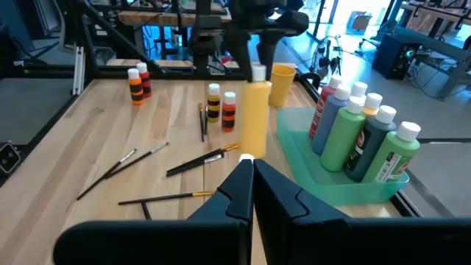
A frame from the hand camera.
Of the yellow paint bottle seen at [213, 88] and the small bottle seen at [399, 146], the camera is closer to the small bottle.
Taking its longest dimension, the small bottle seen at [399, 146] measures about 11.2 centimetres.
